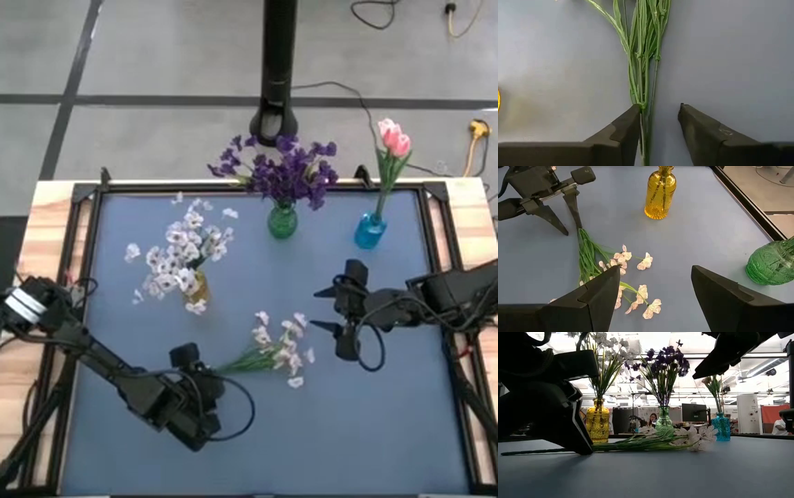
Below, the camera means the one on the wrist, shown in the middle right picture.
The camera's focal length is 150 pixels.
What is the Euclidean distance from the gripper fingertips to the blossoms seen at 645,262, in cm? 18.5 centimeters
